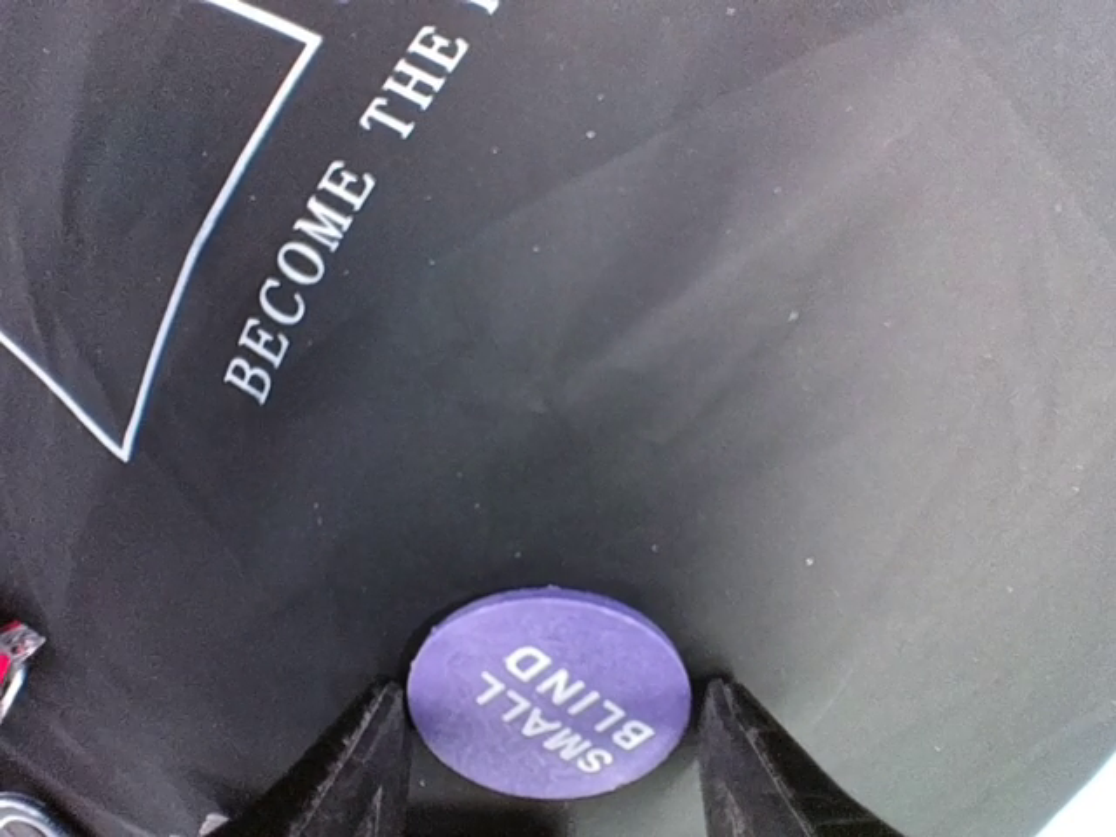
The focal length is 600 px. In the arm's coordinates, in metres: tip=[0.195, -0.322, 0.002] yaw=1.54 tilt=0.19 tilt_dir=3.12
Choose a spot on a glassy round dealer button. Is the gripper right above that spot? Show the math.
Glassy round dealer button: at (548, 693)
Where the gripper would land: (555, 711)
Offset right in the image ≈ 0.000 m
Offset up in the image ≈ 0.010 m
Image right, in the arm's axes = (cos(yaw), sin(yaw)) = (cos(1.54), sin(1.54)) = (0.031, 1.000)
Image up, in the arm's axes = (-sin(yaw), cos(yaw)) = (-1.000, 0.031)
Move = offset right × image right + offset up × image up = 0.000 × (0.031, 1.000) + 0.010 × (-1.000, 0.031) = (-0.010, 0.000) m
New position = tip + move = (0.195, -0.322) + (-0.010, 0.000) = (0.185, -0.322) m
Distance to move = √((-0.010)² + 0.000²) = 0.010 m
Lined up (within 0.02 m)? 0.010 < 0.02, so yes
